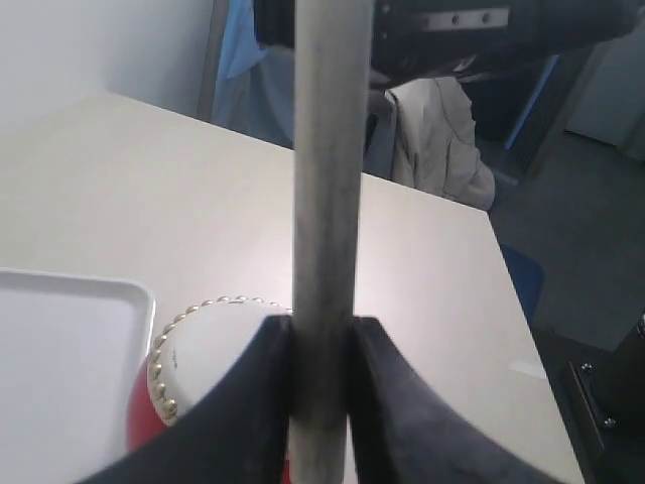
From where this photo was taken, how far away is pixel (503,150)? Its depth is about 147.8 in.
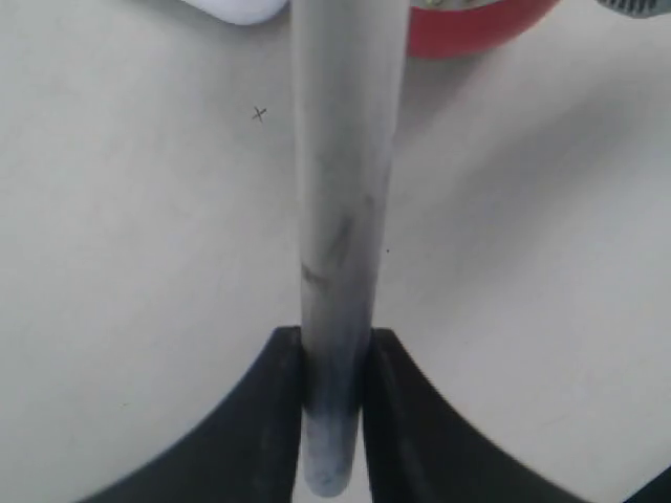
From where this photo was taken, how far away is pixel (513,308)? Its depth is about 11.8 in.
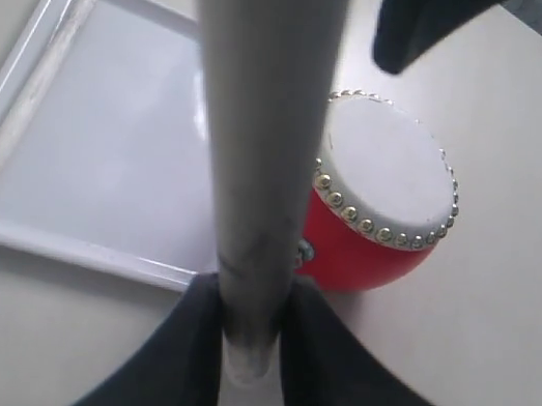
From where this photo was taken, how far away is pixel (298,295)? Its depth is about 4.1 in.
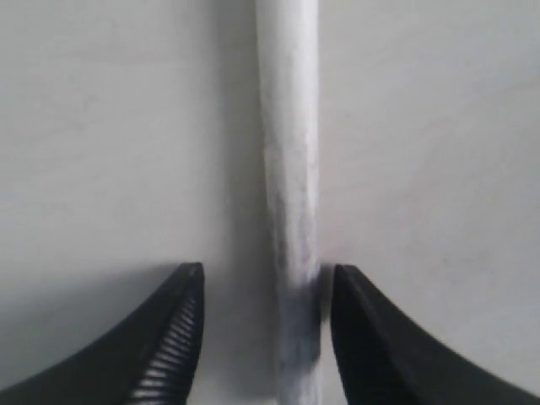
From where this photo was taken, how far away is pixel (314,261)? Its depth is about 4.7 in.
